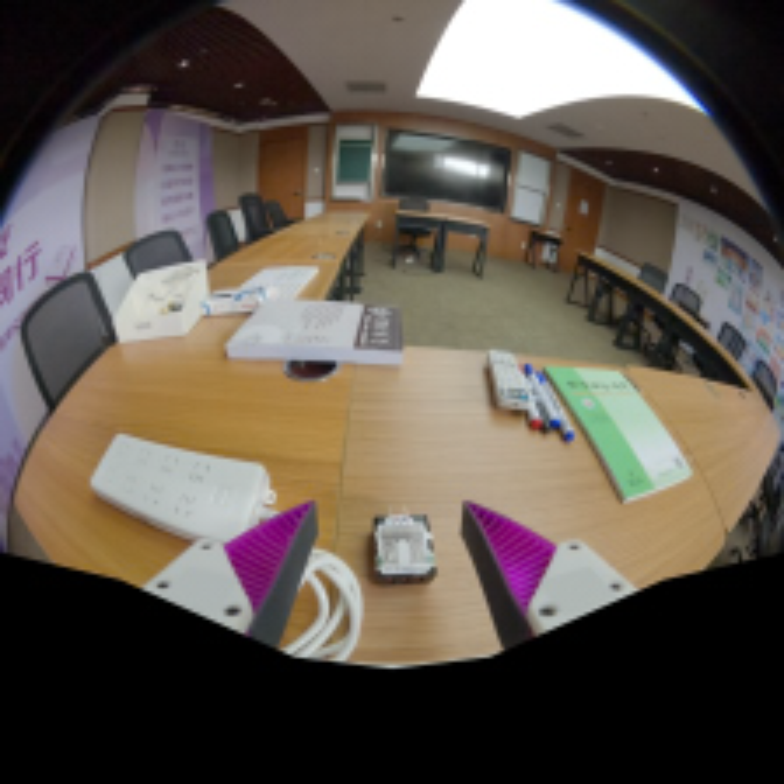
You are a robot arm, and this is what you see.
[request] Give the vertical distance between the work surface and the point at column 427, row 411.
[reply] 0.0 centimetres.
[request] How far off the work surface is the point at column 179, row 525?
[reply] 2.9 centimetres.
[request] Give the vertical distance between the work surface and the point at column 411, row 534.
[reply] 3.2 centimetres.
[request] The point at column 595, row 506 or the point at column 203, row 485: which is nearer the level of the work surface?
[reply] The point at column 595, row 506.
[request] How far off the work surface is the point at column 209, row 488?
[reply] 3.0 centimetres.
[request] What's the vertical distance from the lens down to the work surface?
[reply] 24.9 centimetres.
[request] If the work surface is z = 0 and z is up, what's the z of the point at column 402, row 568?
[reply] 3.1 centimetres.
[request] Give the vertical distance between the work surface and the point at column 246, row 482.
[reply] 3.0 centimetres.
